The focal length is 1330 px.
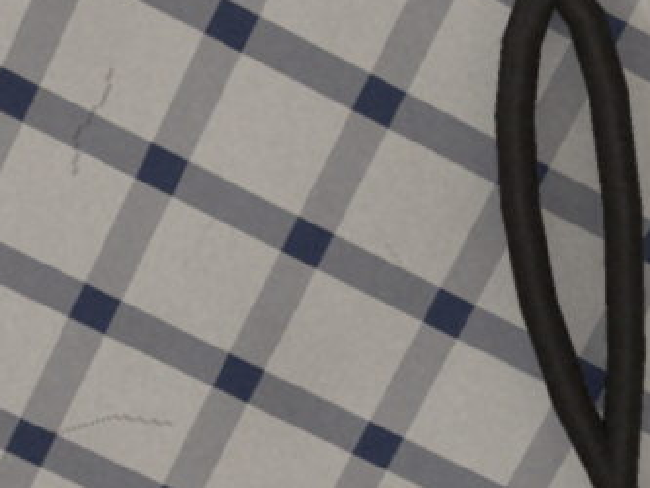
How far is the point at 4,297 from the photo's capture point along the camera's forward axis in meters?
0.20

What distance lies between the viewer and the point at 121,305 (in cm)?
19.7

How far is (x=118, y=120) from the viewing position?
0.19 m

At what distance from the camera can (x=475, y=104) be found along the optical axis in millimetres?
186

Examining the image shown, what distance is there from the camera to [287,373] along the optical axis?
0.645ft

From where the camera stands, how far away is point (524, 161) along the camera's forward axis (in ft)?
0.60

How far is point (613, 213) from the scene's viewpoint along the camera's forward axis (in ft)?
0.60

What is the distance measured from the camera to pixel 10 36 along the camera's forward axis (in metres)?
0.19

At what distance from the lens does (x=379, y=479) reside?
0.20m
